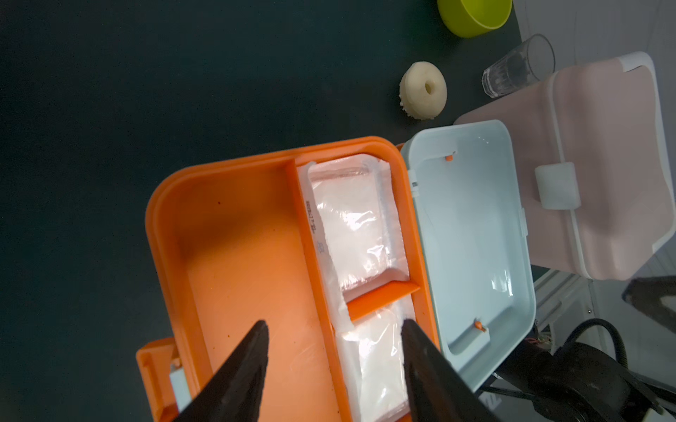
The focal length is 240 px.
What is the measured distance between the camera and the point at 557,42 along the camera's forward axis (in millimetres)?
421

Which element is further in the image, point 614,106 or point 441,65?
point 441,65

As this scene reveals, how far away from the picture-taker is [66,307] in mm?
197

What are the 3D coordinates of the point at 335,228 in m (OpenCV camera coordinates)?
(0.001, 0.015, 0.163)

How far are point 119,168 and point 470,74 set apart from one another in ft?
1.55

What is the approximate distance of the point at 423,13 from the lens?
34.2cm

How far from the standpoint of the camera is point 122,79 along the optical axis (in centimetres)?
21.3

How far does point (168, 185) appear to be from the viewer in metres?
0.12

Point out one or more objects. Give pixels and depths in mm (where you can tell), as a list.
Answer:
- pink kit [603, 164]: 223 mm
- clear glass [518, 66]

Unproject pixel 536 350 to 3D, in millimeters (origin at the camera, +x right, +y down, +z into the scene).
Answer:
(285, 192, 333)

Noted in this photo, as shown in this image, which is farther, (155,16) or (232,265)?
(155,16)

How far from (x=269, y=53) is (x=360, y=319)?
26.7cm

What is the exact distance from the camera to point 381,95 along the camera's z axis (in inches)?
12.38

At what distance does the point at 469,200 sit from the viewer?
244 millimetres

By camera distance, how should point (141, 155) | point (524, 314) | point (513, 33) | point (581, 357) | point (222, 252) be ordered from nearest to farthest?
1. point (222, 252)
2. point (141, 155)
3. point (524, 314)
4. point (581, 357)
5. point (513, 33)

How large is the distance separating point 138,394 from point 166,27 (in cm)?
32.1

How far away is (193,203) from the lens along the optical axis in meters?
0.14

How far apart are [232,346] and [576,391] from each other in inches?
14.69
